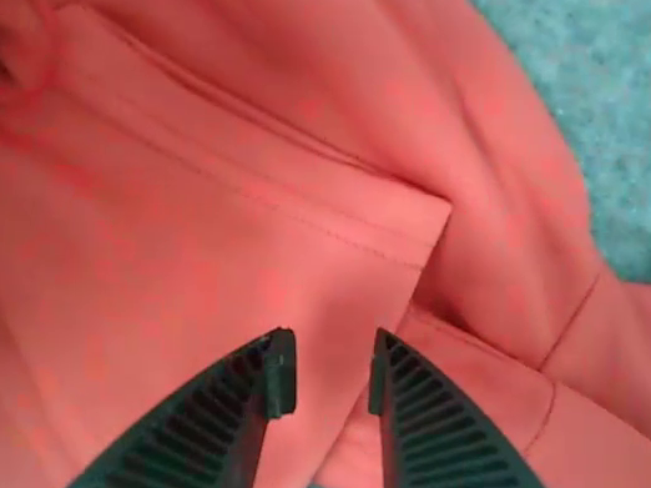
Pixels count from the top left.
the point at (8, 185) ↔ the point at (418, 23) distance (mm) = 125
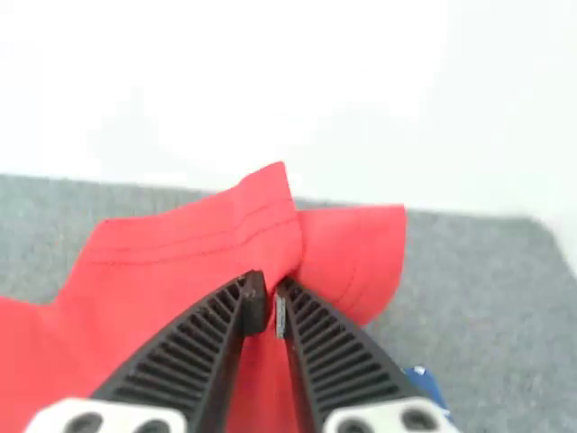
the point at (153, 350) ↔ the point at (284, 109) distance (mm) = 432
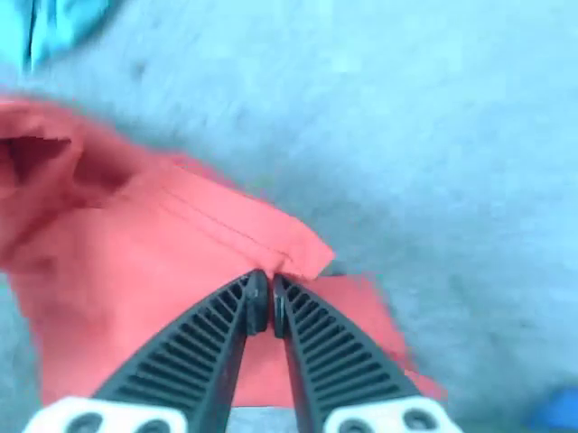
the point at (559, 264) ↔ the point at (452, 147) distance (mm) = 110
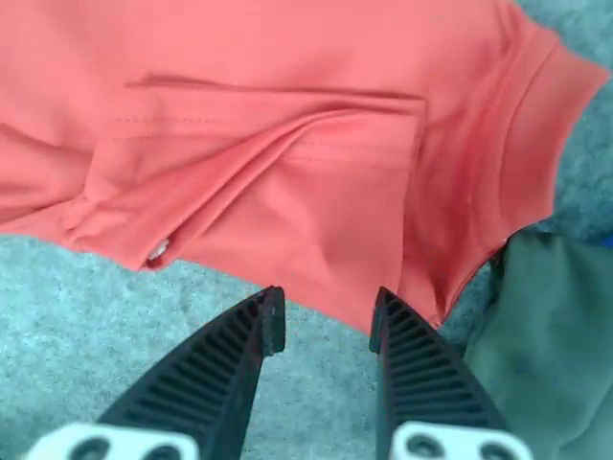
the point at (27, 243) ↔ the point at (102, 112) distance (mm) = 66
